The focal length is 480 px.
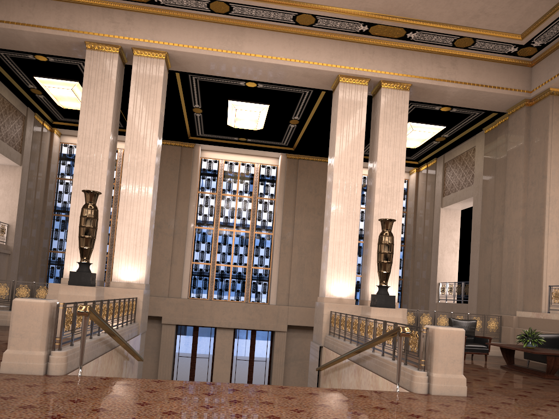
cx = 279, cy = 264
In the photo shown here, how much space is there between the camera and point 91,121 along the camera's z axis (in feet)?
34.8

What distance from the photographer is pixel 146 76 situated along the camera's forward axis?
426 inches

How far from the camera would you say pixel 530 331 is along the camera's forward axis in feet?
27.9

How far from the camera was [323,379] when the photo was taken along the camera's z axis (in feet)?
34.0

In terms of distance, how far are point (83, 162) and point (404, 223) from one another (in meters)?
12.6

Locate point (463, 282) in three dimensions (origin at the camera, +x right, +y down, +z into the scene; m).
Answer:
(5.67, 0.54, 14.84)

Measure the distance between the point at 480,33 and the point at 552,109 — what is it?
2483mm

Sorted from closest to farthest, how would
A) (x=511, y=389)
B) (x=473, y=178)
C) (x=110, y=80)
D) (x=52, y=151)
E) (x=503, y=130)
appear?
(x=511, y=389)
(x=110, y=80)
(x=503, y=130)
(x=473, y=178)
(x=52, y=151)

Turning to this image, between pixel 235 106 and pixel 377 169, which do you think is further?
pixel 235 106

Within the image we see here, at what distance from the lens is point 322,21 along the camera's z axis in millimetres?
10764

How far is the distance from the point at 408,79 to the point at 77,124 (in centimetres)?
1148

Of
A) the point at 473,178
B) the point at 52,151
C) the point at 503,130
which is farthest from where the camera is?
the point at 52,151

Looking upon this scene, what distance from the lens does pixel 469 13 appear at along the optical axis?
10.2 meters

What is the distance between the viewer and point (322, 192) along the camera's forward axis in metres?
18.1

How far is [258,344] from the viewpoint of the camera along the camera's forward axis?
17648 mm

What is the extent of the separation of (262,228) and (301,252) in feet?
5.84

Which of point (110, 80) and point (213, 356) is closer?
point (110, 80)

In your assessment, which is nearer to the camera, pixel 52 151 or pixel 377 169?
pixel 377 169

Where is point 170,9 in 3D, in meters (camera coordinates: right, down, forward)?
(-2.44, -5.70, 10.71)

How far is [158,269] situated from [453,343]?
1307cm

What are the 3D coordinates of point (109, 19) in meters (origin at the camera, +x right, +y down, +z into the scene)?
(-3.75, -5.41, 10.63)

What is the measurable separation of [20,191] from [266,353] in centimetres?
980

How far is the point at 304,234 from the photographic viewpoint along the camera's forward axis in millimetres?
17911
